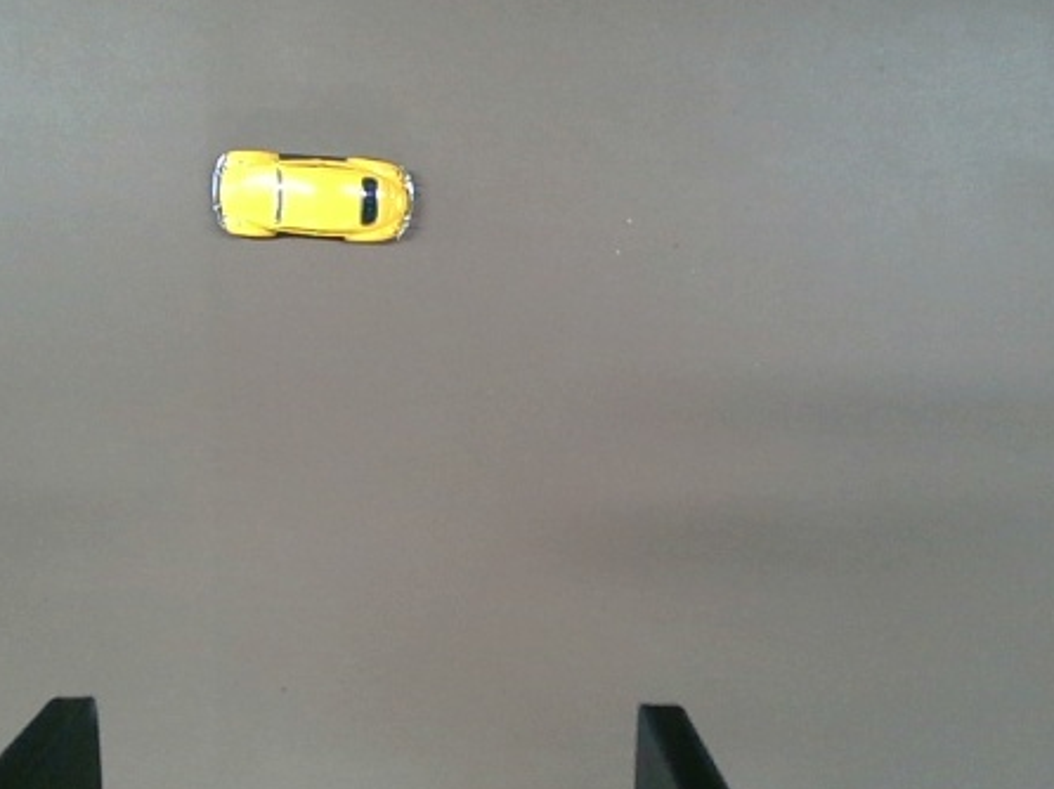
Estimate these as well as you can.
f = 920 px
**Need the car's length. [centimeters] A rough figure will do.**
My estimate is 11 cm.

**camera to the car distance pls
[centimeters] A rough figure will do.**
Estimated at 50 cm.

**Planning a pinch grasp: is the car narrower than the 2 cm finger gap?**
No.

